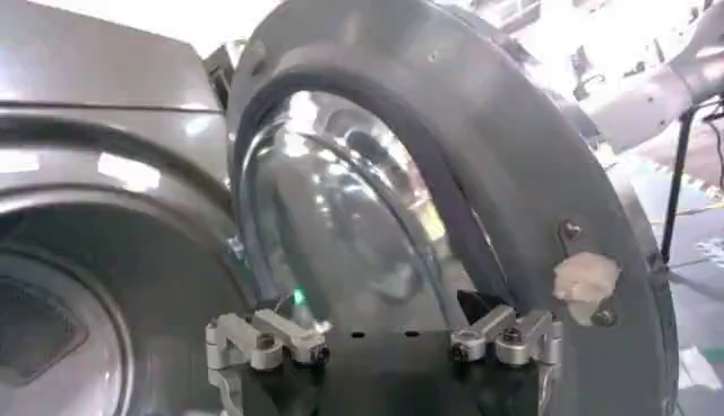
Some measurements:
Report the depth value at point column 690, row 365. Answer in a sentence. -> The camera is separated from point column 690, row 365 by 81.1 cm.
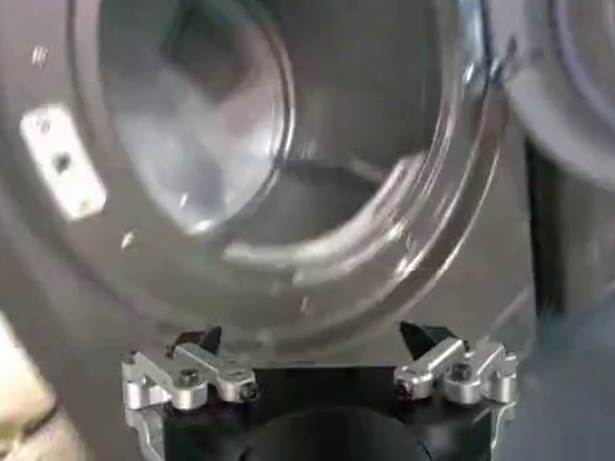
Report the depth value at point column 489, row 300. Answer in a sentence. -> The camera is separated from point column 489, row 300 by 65.0 cm.
